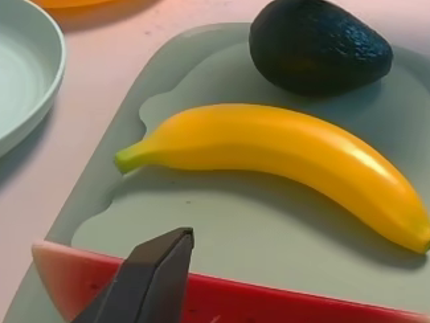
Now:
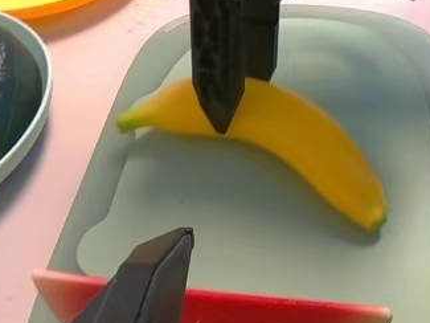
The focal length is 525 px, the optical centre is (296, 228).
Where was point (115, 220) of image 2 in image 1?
[115, 215]
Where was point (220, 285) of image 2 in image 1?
hidden
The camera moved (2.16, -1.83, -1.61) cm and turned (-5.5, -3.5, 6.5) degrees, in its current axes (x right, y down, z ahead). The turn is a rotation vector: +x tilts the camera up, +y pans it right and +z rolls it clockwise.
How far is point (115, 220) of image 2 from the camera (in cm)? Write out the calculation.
Same point in image 1: (115, 215)
Lens distortion: small
With the camera's turn undone = (115, 215) rotated by (5.5, 3.5, -6.5) degrees = (146, 184)
Shift in y = 184 - 220 = -36 px
Pixels from centre = 184 - 228 = -44 px
Depth = (focal length × move down - pixels from centre × move ahead) / shift = (525 × (-1.83) - (-44) × (-1.61)) / (-36) = (-960.75 - 70.84) / (-36) = -1031.59 / (-36) = 28.7 cm
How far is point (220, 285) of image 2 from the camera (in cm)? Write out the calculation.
Same point in image 1: hidden, so can't triangulate
Depth ≈ 25.9 cm
